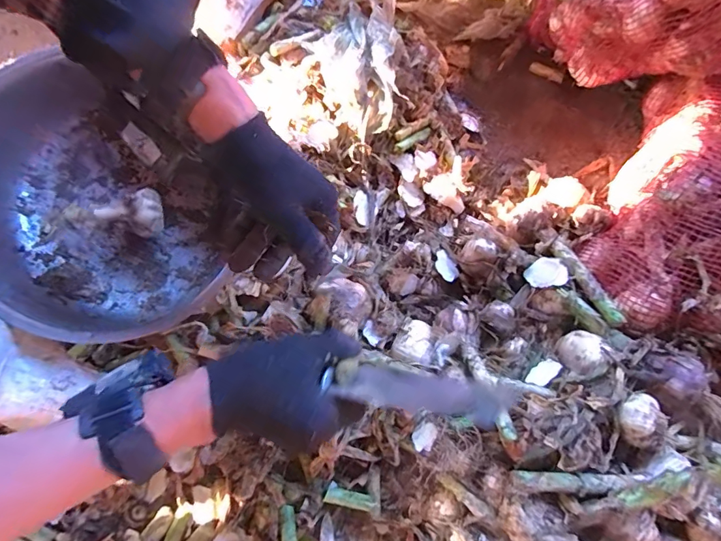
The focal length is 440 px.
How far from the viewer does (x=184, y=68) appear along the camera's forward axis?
274mm

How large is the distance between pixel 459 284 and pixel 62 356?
1.342 feet

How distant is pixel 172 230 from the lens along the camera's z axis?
1.590 feet

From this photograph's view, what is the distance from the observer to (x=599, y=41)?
0.501m

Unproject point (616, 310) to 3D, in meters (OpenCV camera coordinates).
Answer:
(0.243, 0.038, 0.412)

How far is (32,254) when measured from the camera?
44.6 centimetres

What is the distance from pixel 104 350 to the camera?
48.4 centimetres

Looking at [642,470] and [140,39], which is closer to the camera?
[140,39]

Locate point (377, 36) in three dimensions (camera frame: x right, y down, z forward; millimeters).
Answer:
(20, -276, 520)

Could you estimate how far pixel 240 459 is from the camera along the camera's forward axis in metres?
0.437

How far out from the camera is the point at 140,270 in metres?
0.473

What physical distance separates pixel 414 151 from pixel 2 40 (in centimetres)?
58.4

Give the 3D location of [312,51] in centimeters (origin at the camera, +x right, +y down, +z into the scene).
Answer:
(-5.9, -27.0, 54.5)

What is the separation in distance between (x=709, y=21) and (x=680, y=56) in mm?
38

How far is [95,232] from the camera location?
47.0cm

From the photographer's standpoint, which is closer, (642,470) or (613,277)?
(642,470)

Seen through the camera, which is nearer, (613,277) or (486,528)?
(486,528)

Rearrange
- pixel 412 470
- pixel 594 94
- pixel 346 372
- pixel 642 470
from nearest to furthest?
pixel 346 372 < pixel 642 470 < pixel 412 470 < pixel 594 94

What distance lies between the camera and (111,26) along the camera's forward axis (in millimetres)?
258

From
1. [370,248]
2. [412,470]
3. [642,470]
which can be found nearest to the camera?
[642,470]

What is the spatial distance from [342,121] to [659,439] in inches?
17.74

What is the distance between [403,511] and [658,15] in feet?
1.759

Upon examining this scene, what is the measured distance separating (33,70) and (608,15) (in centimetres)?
56.3
